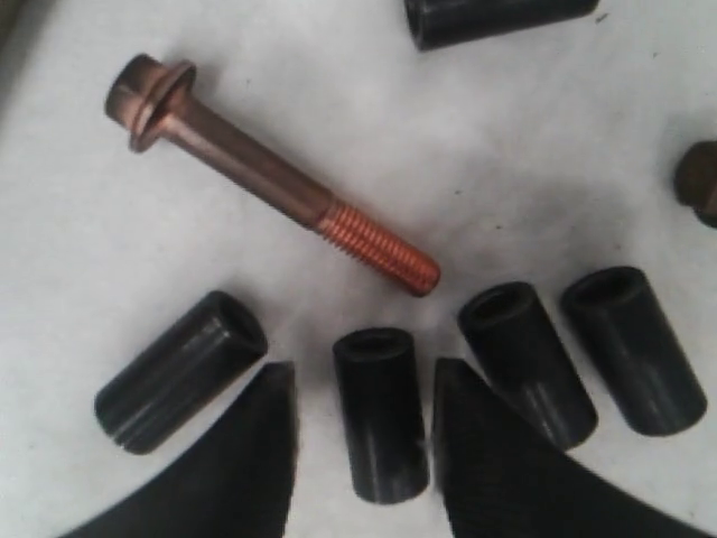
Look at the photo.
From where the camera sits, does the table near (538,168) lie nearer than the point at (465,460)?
nope
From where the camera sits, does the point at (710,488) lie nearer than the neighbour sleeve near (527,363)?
nope
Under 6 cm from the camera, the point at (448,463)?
nope
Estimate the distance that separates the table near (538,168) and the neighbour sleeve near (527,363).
Straight line: 4.2 cm.
